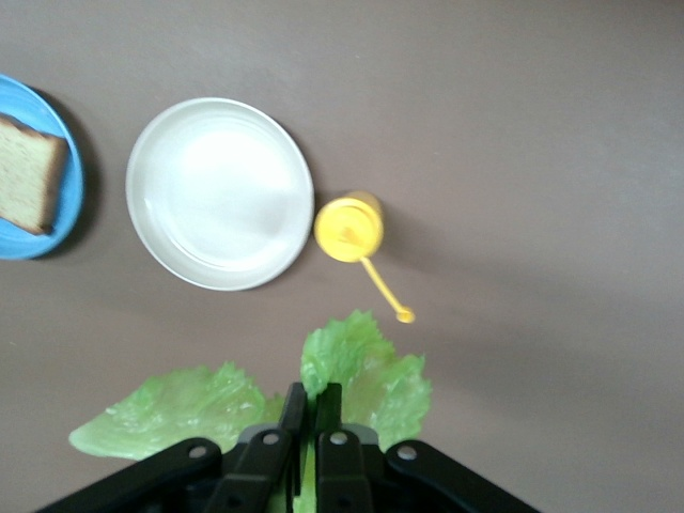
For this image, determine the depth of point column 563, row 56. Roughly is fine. 39cm
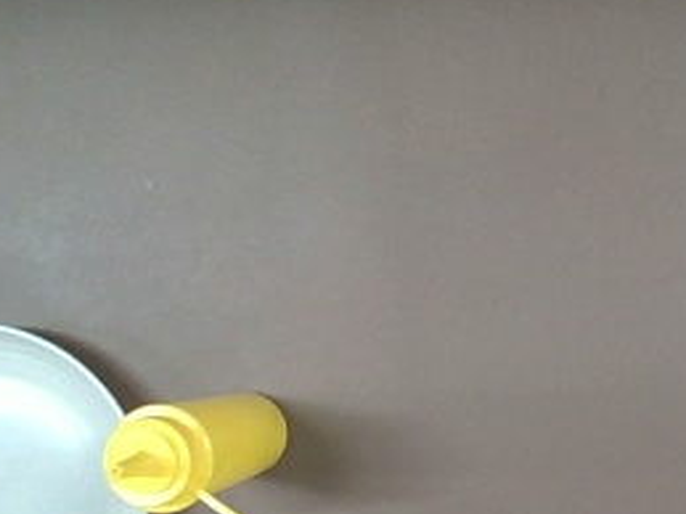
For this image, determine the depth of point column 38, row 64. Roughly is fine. 63cm
